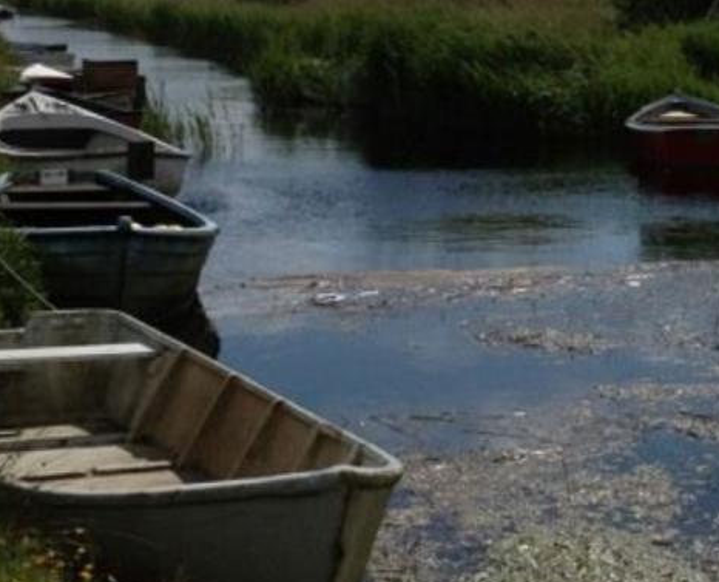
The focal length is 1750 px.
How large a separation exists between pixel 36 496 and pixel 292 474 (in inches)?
49.2

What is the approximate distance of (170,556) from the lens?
797 centimetres

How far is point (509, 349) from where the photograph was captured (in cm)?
1556

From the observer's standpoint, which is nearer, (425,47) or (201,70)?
(425,47)

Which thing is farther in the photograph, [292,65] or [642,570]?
[292,65]

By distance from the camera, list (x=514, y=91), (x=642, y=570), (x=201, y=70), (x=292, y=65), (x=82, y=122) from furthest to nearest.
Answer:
(x=201, y=70) → (x=292, y=65) → (x=514, y=91) → (x=82, y=122) → (x=642, y=570)

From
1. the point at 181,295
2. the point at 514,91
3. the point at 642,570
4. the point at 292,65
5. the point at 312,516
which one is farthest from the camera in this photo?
the point at 292,65

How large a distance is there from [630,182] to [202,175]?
723 cm

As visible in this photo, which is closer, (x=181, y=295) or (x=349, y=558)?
(x=349, y=558)

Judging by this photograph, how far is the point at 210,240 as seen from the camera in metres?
16.3

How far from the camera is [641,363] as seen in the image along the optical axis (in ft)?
49.2

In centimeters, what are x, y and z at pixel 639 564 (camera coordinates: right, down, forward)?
(154, 150, 969)

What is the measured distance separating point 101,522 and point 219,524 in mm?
631

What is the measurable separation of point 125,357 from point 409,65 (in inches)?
1138

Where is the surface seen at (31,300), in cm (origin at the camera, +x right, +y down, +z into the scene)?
(-266, 7, 1429)

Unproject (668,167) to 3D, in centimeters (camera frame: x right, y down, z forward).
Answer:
(538, -214, 3029)

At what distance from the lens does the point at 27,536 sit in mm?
8013

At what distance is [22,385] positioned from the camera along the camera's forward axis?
11054 millimetres

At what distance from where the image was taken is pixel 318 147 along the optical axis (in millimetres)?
35089

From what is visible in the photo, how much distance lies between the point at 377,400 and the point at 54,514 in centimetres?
571

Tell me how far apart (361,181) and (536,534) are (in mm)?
19673

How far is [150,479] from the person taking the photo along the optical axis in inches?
387

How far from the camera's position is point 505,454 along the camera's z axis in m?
12.0
